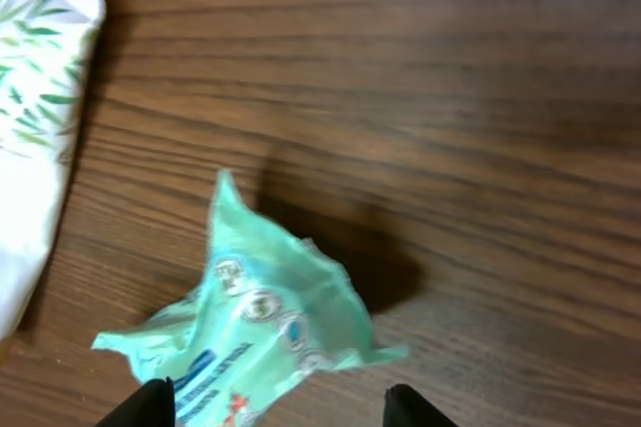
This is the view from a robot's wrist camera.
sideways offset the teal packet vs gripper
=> Left by 3 millimeters.
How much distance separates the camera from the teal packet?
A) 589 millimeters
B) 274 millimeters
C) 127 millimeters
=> C
